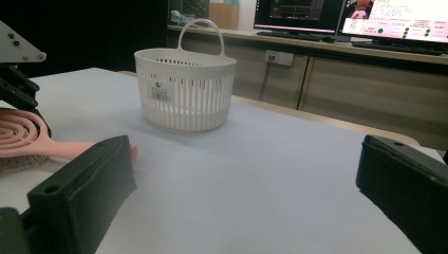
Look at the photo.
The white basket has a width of 14.0 centimeters.
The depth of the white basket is 30.3 centimeters.
